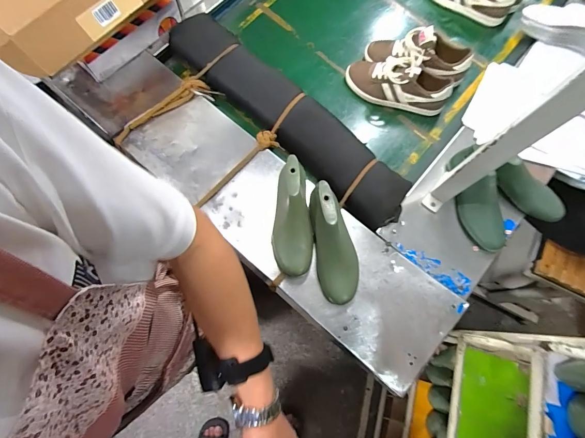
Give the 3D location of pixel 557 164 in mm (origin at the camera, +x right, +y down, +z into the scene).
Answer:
(643, -132, 768)

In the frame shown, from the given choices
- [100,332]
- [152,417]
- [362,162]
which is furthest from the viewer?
[152,417]

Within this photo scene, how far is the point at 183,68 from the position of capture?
0.91 metres

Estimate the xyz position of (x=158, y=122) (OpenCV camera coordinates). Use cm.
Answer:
(-33.8, -24.3, 79.8)

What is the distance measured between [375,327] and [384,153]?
439 millimetres

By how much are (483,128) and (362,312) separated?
55.9cm

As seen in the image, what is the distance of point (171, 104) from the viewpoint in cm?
80.5

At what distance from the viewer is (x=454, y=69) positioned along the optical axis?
2.675ft

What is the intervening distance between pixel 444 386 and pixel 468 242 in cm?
38.9

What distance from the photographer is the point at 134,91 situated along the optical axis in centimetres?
85.3

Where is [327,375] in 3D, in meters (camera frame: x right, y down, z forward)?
(0.141, 0.630, 1.268)

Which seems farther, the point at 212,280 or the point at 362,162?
the point at 362,162

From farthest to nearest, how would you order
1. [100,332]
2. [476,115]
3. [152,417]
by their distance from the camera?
[152,417], [476,115], [100,332]

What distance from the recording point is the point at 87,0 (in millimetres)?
637

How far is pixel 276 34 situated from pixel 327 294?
0.76 m

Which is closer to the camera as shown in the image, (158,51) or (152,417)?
(158,51)

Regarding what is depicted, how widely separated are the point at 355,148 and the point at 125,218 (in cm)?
59.0

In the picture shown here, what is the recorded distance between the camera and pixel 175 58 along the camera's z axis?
89.5 cm

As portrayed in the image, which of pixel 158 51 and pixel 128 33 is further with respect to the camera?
pixel 158 51

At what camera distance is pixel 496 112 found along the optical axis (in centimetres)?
81.8

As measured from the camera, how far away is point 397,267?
701 millimetres

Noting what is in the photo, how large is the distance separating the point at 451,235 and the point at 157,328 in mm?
633

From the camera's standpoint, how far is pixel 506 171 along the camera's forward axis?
0.71 metres
